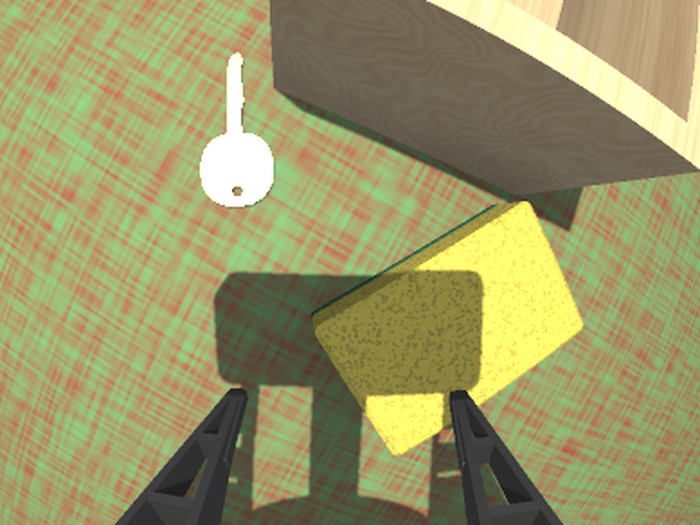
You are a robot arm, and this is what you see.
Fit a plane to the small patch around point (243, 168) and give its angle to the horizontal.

approximately 0 deg

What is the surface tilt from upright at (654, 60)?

approximately 0 deg

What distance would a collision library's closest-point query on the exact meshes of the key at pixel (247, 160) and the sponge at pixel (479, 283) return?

approximately 2 in

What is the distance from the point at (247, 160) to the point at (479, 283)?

approximately 4 in

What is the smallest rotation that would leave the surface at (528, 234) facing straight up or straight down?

approximately 0 deg

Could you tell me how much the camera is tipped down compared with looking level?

approximately 81 deg

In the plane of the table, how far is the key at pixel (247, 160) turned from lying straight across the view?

approximately 87 deg

